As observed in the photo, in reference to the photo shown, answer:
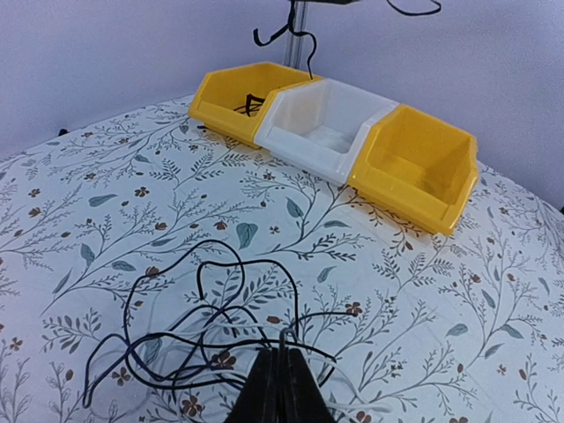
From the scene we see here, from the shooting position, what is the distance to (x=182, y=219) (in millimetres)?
271

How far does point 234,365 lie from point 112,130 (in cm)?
38.4

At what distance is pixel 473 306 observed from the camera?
22.4cm

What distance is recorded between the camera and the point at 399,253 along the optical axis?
269 millimetres

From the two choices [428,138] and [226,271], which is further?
[428,138]

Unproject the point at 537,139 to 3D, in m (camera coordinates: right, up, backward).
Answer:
(0.491, 0.129, -0.416)

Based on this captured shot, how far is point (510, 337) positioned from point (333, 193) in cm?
24.0

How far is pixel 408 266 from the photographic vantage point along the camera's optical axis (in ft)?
0.841

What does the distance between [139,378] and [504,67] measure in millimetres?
675

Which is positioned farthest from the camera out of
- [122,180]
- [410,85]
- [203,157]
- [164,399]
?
[410,85]

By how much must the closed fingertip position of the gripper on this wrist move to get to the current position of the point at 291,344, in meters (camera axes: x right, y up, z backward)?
(0.008, -0.041, -0.097)

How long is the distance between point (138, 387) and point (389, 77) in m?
0.671

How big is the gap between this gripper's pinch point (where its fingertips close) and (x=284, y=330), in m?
0.110

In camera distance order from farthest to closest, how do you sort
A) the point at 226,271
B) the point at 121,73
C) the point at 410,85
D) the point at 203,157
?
the point at 410,85
the point at 121,73
the point at 203,157
the point at 226,271

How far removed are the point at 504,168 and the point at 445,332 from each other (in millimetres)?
457

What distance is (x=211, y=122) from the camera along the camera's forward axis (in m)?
0.373

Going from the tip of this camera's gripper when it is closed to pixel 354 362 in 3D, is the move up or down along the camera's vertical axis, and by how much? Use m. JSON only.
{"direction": "down", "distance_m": 0.054}

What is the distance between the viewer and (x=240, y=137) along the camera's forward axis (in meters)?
0.356

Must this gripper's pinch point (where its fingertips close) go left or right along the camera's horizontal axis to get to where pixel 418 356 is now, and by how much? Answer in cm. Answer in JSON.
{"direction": "right", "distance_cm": 10.2}

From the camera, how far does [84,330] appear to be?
170mm

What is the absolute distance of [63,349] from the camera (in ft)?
0.508

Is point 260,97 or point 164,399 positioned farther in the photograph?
point 260,97

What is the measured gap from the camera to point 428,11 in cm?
46.0

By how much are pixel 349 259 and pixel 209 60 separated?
1.675 ft

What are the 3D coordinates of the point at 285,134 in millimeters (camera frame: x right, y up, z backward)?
(6, 82, -332)

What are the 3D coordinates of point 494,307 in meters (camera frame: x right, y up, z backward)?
(0.203, -0.095, -0.223)

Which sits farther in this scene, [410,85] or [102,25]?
[410,85]
